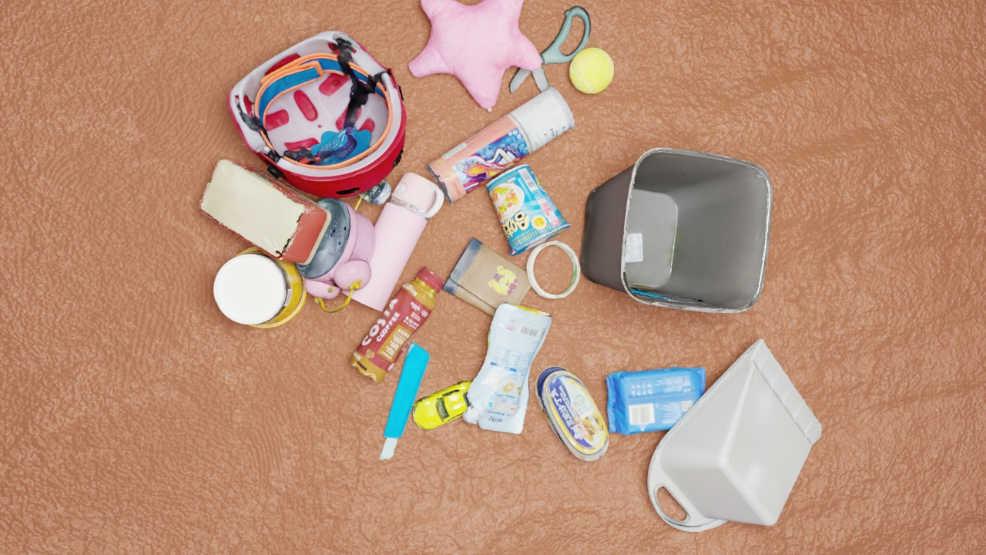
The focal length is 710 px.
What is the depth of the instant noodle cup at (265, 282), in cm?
96.9
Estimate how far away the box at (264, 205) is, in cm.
94.8
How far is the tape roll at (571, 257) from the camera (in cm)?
105.8
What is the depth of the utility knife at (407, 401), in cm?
104.3
